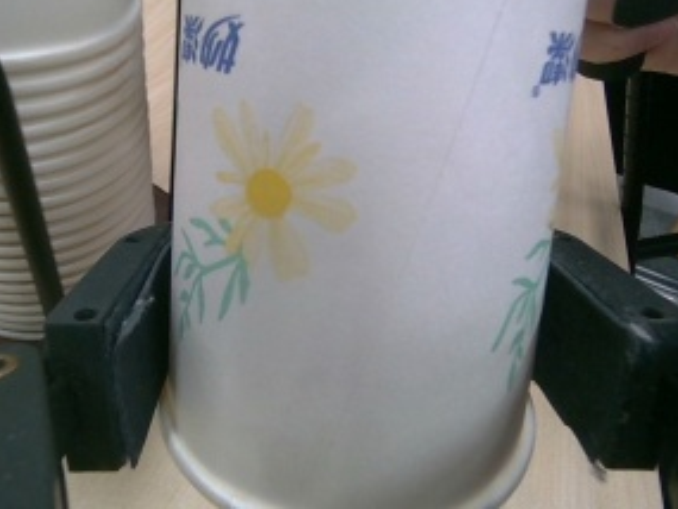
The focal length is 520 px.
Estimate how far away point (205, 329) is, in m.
0.06
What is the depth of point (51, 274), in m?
0.13
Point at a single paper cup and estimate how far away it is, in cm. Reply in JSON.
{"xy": [360, 234], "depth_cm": 5.2}
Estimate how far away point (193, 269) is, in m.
0.06
